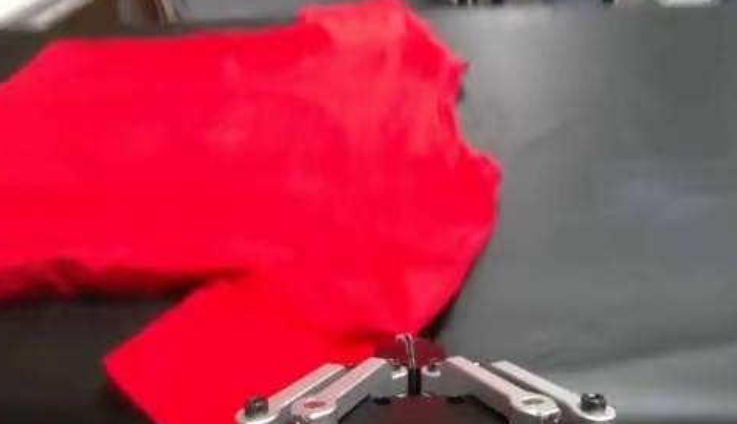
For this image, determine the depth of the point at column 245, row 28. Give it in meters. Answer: 0.682 meters
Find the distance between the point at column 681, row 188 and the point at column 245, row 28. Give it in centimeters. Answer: 55.0 centimeters
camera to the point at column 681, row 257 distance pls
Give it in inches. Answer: 12.4 inches
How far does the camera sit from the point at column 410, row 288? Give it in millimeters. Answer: 299 millimeters
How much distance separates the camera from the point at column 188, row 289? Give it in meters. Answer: 0.326 meters
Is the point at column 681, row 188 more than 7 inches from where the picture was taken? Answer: yes
